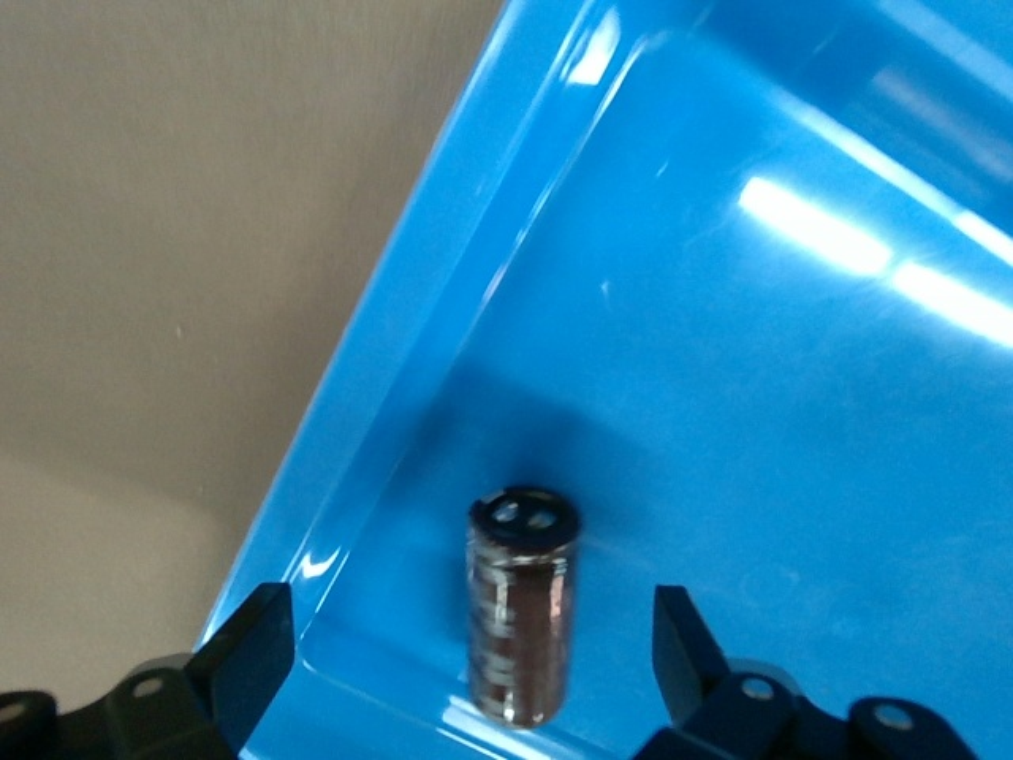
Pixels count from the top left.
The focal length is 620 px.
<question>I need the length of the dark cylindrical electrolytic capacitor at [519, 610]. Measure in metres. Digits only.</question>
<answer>0.067</answer>
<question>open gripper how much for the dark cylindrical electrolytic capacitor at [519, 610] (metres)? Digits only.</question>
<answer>0.029</answer>
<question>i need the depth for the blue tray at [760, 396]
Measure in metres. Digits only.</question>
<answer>0.156</answer>
